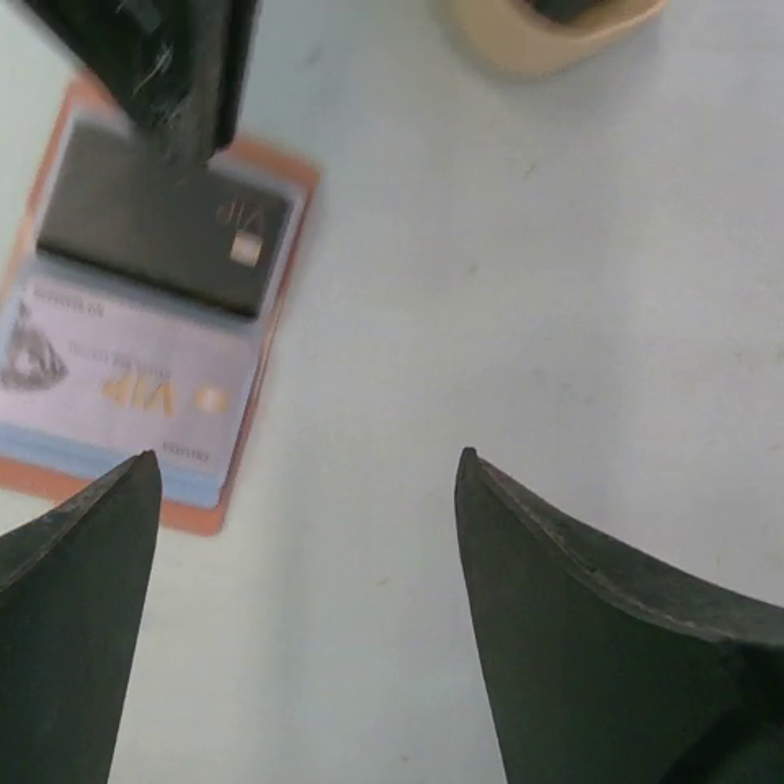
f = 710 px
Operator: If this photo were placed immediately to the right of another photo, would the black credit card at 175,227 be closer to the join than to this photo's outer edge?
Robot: yes
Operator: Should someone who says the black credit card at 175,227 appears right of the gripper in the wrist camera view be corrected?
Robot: yes
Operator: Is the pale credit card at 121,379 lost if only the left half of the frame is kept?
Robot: no
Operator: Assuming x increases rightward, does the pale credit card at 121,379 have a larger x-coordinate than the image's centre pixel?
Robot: no
